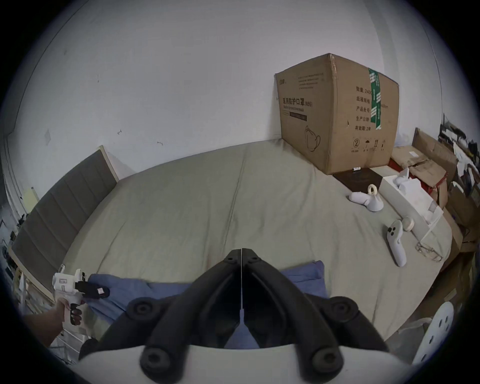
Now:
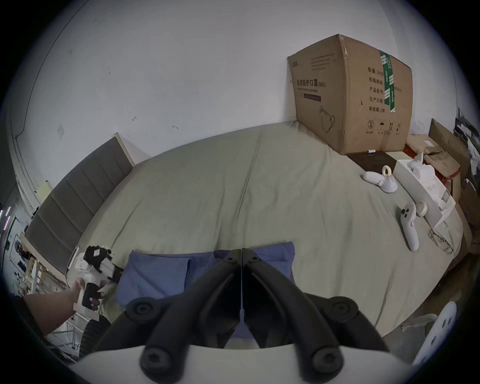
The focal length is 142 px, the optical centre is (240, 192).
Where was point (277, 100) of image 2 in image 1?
[263, 118]
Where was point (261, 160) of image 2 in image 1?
[247, 182]
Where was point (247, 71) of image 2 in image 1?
[234, 88]
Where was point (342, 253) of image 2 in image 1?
[330, 276]
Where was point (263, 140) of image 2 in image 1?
[249, 159]
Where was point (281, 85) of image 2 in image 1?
[267, 103]
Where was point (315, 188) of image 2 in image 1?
[301, 211]
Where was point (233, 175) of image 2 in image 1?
[219, 198]
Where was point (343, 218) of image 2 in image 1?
[330, 241]
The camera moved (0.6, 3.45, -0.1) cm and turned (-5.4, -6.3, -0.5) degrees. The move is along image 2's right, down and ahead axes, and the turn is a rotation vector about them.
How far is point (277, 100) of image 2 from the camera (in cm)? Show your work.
Same point in image 1: (263, 118)
Lens distortion: too large to triangulate
Depth ≈ 86.1 cm
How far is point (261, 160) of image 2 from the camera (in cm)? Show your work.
Same point in image 1: (247, 182)
Lens distortion: small
Corrected for the turn = (247, 182) rotated by (5.4, 6.3, 0.5) degrees = (263, 168)
Disparity in y = 168 − 160 = 8 px, too small to triangulate
Depth ≈ 56.1 cm
